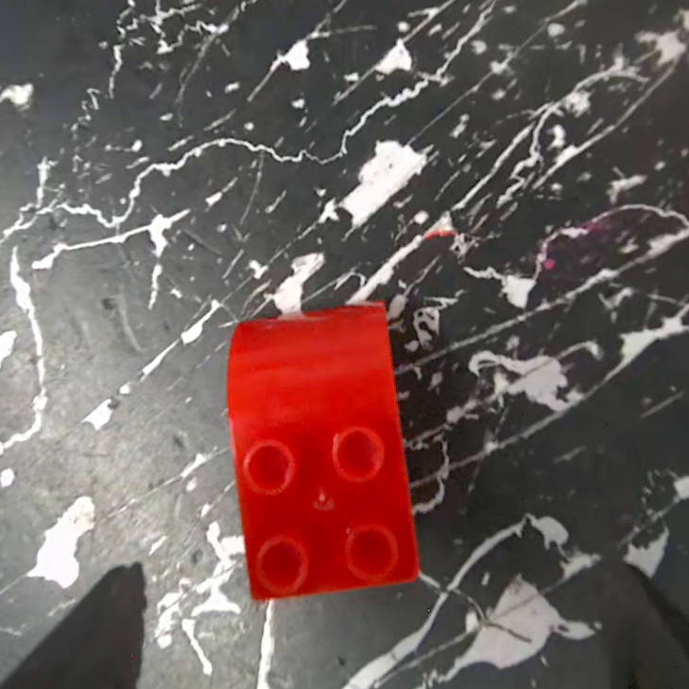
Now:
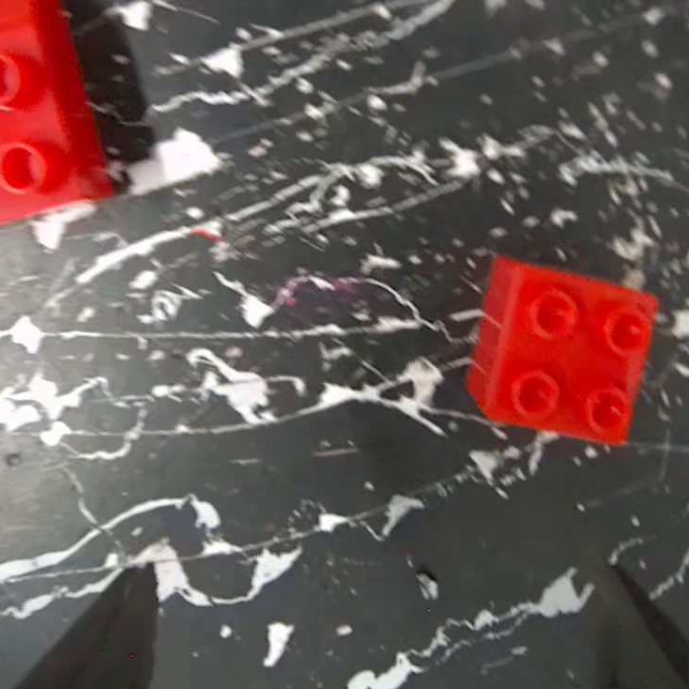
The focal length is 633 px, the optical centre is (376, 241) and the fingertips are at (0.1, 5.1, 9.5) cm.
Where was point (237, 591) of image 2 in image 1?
[616, 606]
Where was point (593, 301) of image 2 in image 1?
out of view
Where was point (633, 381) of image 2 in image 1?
out of view
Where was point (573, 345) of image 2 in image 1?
out of view
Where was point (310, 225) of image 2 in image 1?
[539, 179]
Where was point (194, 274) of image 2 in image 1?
[444, 279]
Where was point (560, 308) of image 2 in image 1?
out of view
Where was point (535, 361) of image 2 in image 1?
out of view
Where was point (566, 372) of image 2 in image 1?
out of view
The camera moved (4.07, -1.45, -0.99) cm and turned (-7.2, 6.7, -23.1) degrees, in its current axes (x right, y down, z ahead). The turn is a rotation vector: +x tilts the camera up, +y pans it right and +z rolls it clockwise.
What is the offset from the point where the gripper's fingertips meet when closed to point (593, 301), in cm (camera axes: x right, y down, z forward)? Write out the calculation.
In image 1: out of view, so can't triangulate
Depth by eye ≈ 13.5 cm
Right of the camera = (x − centre x) × depth ÷ focal length = (593 − 376) × 13.5 ÷ 633 = 4.6 cm
Down from the camera = (y − centre y) × depth ÷ focal length = (301 − 241) × 13.5 ÷ 633 = 1.3 cm
Offset = (right, down, depth) − fingertips = (4.6, 1.3, 13.5) − (0.1, 5.1, 9.5) = (4.5, -3.8, 4.0) cm
Between the fingers? no
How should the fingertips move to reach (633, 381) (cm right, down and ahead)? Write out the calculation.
In image 1: out of view, so can't triangulate
Depth by eye ≈ 13.7 cm
Right of the camera ≈ 5.6 cm
Down from the camera ≈ 2.8 cm
Offset = (right, down, depth) − fingertips = (5.6, 2.8, 13.7) − (0.1, 5.1, 9.5) = (5.5, -2.3, 4.2) cm
Between the fingers? no
